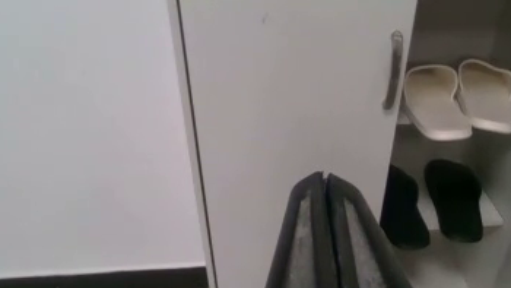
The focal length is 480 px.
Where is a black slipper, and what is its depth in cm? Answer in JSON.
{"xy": [454, 187], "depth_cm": 81.5}
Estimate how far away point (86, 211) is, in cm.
92.6
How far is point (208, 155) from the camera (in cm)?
55.0
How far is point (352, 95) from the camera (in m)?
0.528
